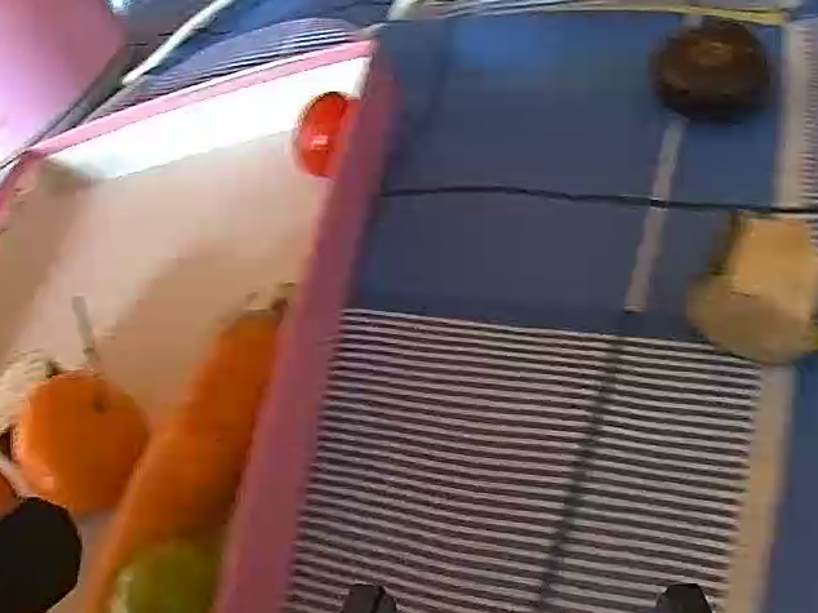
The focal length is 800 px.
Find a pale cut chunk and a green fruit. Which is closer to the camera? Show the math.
Pale cut chunk: pixel (759, 288), depth: about 17.0 cm
Green fruit: pixel (161, 607), depth: about 14.9 cm
Compare the depths: 14.9 < 17.0
Closer: green fruit
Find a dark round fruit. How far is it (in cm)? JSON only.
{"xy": [711, 66], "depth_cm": 23.5}
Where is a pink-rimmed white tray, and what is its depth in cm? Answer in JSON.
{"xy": [336, 265], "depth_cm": 21.8}
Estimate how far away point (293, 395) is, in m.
0.186
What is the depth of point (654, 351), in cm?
19.8
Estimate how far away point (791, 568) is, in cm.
15.5
